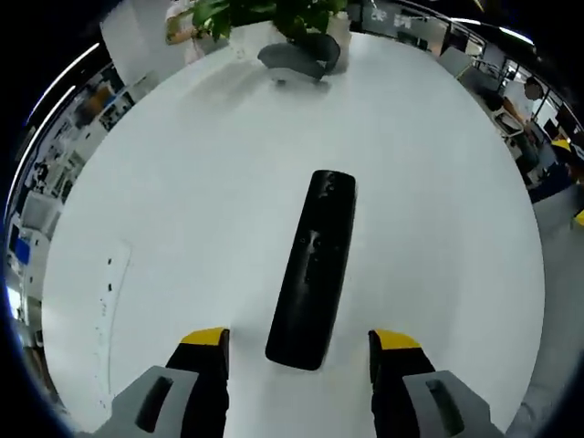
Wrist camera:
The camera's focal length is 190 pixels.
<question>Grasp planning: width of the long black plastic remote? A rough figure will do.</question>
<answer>about 4 cm</answer>
